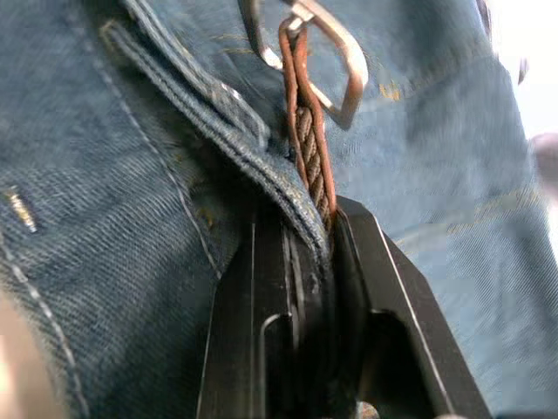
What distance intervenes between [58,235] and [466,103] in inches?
8.36

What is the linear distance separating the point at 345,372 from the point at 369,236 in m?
0.03

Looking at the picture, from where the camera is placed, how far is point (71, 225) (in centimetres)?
7.0

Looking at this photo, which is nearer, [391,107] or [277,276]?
[277,276]

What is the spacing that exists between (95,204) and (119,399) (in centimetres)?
3.9

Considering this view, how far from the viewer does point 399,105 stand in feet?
0.61

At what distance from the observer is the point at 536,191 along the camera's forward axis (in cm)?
19.6

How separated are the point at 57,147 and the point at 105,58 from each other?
27 millimetres

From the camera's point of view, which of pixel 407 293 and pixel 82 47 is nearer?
pixel 407 293

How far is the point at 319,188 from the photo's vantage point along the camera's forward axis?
2.95 inches

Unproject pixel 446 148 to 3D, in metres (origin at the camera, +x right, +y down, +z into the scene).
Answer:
(0.096, -0.031, 0.194)

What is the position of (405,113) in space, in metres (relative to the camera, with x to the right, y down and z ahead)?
(0.071, -0.050, 0.188)

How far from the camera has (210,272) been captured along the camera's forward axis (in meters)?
0.09

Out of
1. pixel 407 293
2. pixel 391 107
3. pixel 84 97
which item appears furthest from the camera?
pixel 391 107

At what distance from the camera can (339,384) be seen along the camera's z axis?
0.211 feet

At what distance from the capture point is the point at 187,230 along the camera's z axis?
85 mm

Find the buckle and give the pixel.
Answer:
(323, 51)

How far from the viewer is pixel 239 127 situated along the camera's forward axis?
0.253 ft
